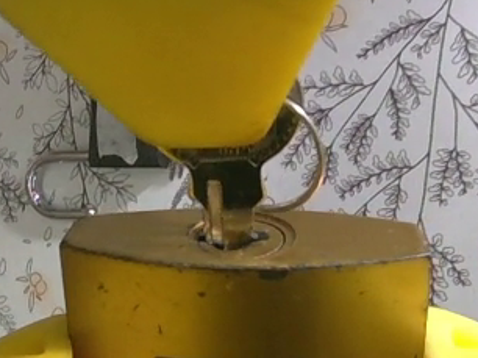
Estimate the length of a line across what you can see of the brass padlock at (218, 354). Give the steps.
Real span ≈ 4.5 cm
Opposite edges: (74, 354), (424, 354)
Span in the image = 424 − 74 = 350 px
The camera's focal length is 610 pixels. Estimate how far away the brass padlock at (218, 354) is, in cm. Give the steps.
Depth = focal length × real span ÷ span in the image = 610 × 4.5 ÷ 350 = 7.8 cm
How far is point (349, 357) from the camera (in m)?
0.073
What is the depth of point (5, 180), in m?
0.242
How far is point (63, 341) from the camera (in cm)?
8.1
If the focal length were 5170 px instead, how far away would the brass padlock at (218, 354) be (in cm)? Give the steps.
Depth = focal length × real span ÷ span in the image = 5170 × 4.5 ÷ 350 = 66.5 cm
